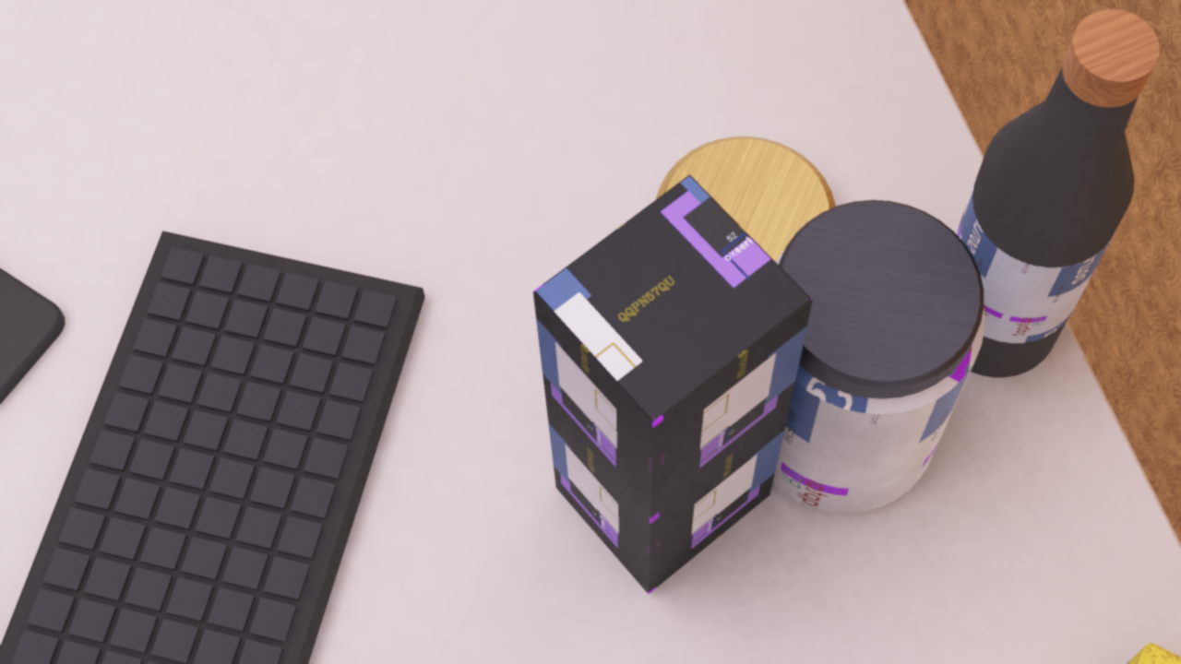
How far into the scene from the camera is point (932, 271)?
68.4 centimetres

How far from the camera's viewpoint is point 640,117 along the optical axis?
0.884 m

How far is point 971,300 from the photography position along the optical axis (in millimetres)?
679

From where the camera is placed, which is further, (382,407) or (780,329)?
(382,407)

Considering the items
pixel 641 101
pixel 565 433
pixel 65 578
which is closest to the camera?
pixel 565 433

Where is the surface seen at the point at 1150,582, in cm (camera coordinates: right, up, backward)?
(24.6, -11.0, -78.2)

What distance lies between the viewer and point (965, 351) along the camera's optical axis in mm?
673

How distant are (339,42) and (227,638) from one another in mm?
315

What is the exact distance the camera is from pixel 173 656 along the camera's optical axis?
29.93 inches

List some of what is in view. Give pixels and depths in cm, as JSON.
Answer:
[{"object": "jar", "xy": [876, 351], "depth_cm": 67.1}, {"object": "bottle", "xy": [1055, 192], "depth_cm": 68.1}]

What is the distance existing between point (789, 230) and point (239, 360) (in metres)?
0.259

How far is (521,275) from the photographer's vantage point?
2.789 feet

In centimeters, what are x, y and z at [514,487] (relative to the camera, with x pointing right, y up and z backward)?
(-3.4, -7.0, -80.6)

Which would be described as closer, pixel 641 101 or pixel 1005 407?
pixel 1005 407

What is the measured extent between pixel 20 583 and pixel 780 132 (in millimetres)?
416

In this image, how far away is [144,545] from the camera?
78.4 cm

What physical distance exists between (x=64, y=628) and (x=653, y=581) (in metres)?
0.255

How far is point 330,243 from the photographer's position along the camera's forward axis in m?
0.859
